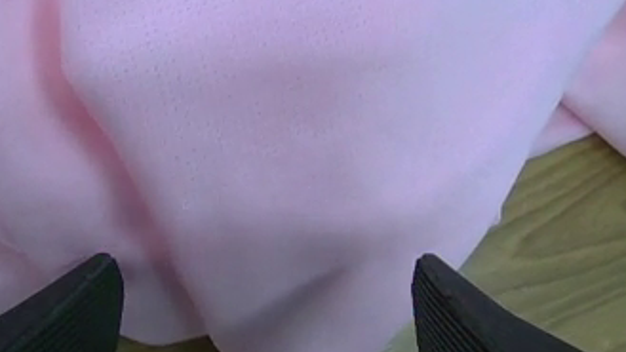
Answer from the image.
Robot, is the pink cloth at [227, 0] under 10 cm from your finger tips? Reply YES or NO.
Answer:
YES
